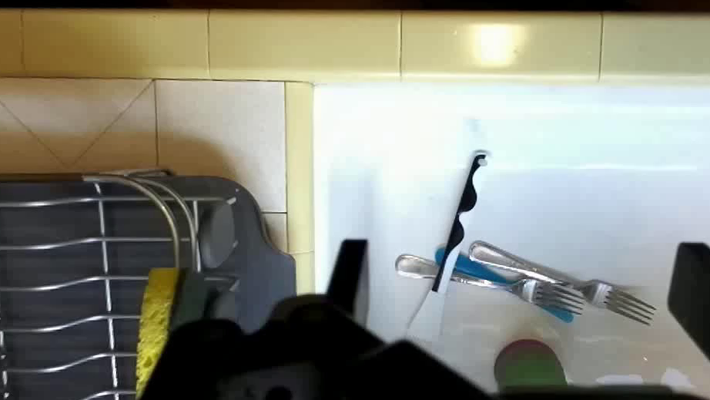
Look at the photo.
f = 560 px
1. What is the direct line distance between the point at (256, 58) and the point at (299, 242)? Use centimetres.
Somewhere around 15.2 cm.
2. Is it the point at (53, 150) or the point at (149, 300) that's farther from the camera?
The point at (53, 150) lies farther out.
3. which of the point at (684, 179) and the point at (256, 58) does the camera see from farther away
The point at (684, 179).
